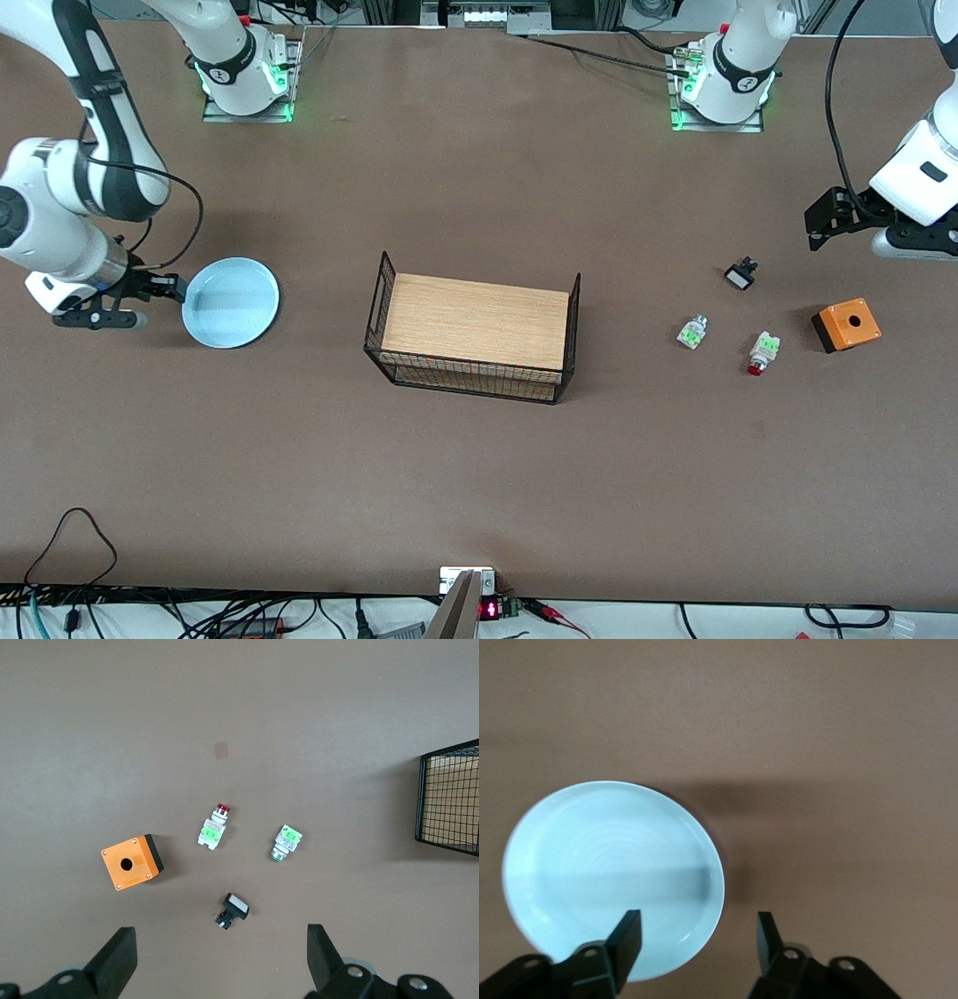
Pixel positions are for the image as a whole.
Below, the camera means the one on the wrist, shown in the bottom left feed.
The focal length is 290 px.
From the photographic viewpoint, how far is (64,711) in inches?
21.52

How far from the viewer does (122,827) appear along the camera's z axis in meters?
0.559

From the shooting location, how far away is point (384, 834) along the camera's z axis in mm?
533

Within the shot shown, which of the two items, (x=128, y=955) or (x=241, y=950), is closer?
(x=128, y=955)

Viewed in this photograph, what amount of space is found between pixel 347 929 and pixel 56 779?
2.073 ft

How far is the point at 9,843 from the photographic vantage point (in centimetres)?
57.3

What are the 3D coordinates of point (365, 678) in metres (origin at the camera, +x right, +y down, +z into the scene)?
(0.221, -0.255, 0.514)

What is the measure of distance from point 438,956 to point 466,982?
2.78 inches

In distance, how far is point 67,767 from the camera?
555 millimetres

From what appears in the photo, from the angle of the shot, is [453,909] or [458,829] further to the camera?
[453,909]

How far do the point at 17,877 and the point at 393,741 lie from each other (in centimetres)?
77.1

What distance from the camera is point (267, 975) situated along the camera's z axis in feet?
1.860

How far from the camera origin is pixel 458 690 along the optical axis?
50.7 cm

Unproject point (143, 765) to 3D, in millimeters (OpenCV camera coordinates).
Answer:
(-185, -107, 547)

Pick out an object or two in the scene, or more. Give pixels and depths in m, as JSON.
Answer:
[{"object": "red button", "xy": [213, 828], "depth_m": 0.523}]

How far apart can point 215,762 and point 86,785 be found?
10.04 inches

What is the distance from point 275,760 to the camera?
1.749 ft

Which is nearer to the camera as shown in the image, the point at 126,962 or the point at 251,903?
the point at 126,962
